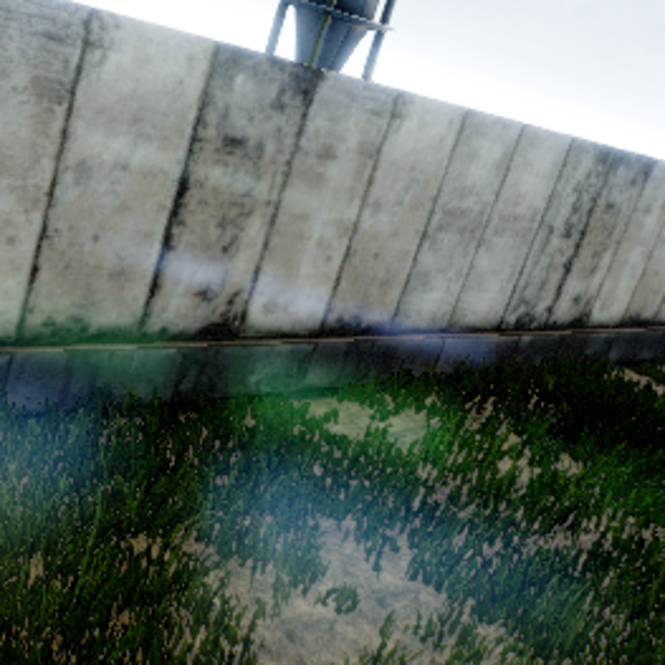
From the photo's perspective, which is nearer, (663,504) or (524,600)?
(524,600)

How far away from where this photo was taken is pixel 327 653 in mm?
6203

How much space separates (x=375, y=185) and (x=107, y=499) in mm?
4414

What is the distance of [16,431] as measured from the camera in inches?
261

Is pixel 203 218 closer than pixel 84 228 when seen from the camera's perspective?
No

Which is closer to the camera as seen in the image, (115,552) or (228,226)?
(115,552)

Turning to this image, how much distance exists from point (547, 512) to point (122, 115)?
19.8 feet

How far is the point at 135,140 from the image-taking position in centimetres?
670

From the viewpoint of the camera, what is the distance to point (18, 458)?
650 centimetres

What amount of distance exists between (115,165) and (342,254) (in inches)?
125

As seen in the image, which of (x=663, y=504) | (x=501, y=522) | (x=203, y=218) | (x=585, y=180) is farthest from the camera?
(x=585, y=180)

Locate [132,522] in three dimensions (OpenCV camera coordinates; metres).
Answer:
(-1.56, 1.43, 6.35)

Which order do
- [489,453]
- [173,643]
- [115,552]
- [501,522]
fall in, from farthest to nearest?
[489,453] → [501,522] → [115,552] → [173,643]

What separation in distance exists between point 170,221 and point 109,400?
188cm

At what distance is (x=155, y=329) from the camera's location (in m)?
7.86

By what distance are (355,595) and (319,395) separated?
12.4ft

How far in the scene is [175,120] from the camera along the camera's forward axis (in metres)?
6.87

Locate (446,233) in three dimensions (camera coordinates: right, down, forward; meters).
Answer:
(1.39, -1.28, 10.24)

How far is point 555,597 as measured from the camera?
22.8 feet

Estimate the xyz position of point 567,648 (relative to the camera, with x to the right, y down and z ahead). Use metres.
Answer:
(1.79, 2.41, 6.88)

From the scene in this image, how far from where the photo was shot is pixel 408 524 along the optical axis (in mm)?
8176

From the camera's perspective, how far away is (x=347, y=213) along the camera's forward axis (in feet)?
29.1

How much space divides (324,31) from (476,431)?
23.8 meters
